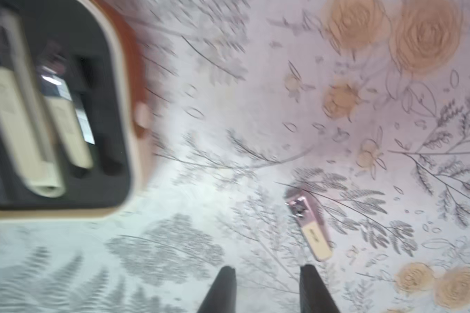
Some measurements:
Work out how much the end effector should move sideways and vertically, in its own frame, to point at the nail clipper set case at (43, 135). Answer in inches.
left 4.5 inches, then up 1.6 inches
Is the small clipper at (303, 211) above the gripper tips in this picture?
yes
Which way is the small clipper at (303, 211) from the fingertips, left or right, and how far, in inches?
right 0.9 inches
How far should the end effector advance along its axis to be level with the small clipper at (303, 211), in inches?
2.1 inches
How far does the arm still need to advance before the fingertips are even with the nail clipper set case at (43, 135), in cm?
4.7 centimeters
